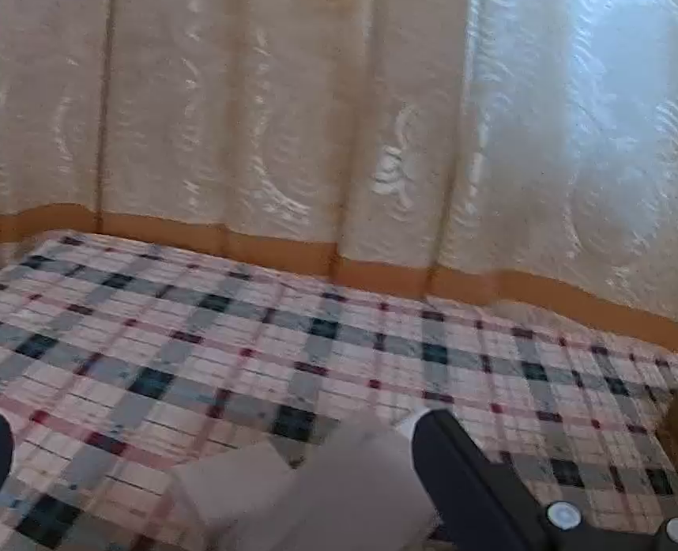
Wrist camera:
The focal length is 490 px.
### At what distance from the camera does the spot at pixel (x=306, y=80) appear? A rough figure will do. Write numbers in words.
thirty-six centimetres

### Which would the camera see as farther away: the spot at pixel (x=69, y=19) or the spot at pixel (x=150, y=402)?
the spot at pixel (x=69, y=19)

### In this picture, how far from the camera is the spot at pixel (x=162, y=156)? A rough figure will do. Write numbers in words.
thirty-nine centimetres

### is the spot at pixel (x=374, y=511) further away than 20 centimetres from cam
no

### Tell me the distance between the camera and the spot at pixel (x=592, y=67). A rough figure will do. Write numbers in words.
thirty-six centimetres

### Estimate the true distance between the spot at pixel (x=69, y=19) and the spot at pixel (x=162, y=156). A rough figure will do. Write numbers in words.
fifteen centimetres

